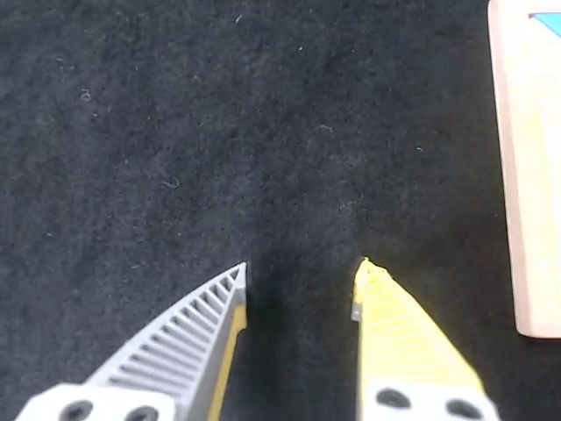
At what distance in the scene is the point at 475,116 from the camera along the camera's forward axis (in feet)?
0.469

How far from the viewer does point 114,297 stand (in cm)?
14.0

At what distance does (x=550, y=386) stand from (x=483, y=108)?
0.097 m

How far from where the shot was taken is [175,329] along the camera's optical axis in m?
0.094

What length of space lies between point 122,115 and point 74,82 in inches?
0.89

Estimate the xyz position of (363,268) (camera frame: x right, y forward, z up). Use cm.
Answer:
(2.8, 12.2, -1.9)

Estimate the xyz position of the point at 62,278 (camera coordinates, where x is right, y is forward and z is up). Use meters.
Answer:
(-0.074, 0.142, -0.026)

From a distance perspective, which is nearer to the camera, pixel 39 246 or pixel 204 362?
pixel 204 362

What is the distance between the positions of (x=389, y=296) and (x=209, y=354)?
0.164 ft

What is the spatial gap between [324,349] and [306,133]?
0.247ft

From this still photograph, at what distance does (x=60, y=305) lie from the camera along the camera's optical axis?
0.141m

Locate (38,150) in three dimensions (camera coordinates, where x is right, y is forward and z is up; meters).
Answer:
(-0.086, 0.148, 0.020)

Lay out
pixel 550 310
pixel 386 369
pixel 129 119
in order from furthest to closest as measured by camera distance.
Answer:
pixel 129 119
pixel 550 310
pixel 386 369

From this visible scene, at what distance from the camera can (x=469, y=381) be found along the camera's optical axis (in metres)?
0.077

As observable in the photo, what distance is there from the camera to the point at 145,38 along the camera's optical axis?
15.1 cm

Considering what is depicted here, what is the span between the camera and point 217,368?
9.3 cm

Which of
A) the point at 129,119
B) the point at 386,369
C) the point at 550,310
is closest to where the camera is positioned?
the point at 386,369

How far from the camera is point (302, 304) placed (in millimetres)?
137

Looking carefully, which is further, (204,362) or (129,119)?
(129,119)

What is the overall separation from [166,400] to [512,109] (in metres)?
0.136

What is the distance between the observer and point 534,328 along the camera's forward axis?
12.7cm

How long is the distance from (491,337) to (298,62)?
116mm

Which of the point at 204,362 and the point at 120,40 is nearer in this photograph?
the point at 204,362
